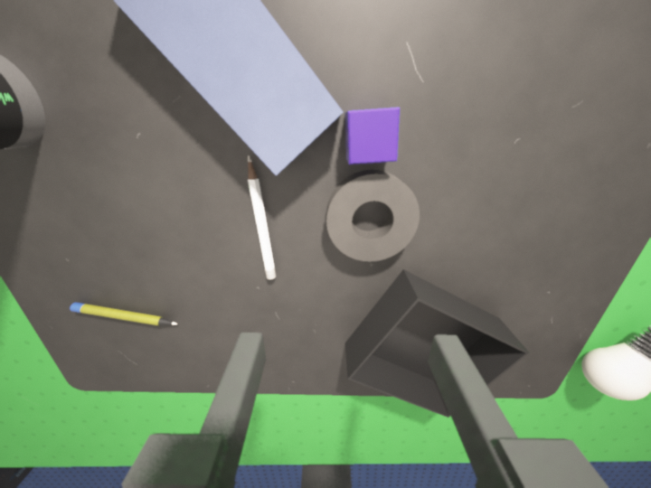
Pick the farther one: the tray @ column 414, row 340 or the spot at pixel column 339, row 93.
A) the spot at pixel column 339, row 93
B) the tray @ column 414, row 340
B) the tray @ column 414, row 340
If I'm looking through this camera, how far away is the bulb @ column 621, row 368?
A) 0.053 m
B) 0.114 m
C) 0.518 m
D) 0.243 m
D) 0.243 m
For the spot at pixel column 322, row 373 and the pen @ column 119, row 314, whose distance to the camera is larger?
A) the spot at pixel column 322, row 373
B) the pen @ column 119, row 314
A) the spot at pixel column 322, row 373
